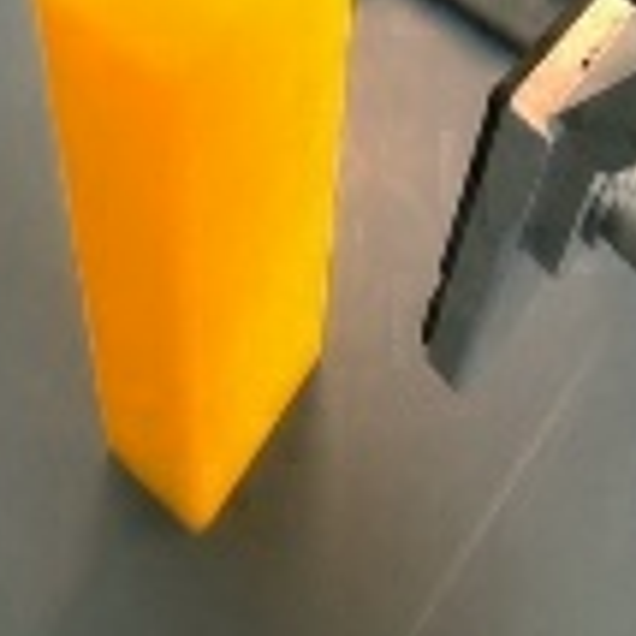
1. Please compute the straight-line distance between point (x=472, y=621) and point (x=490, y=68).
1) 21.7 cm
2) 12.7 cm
2
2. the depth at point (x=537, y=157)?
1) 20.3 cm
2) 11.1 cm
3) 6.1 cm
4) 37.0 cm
2
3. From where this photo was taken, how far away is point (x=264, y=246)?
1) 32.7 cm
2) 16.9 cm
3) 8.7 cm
2
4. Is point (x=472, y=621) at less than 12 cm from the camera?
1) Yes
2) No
2
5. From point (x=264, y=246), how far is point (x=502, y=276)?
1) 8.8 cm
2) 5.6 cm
2
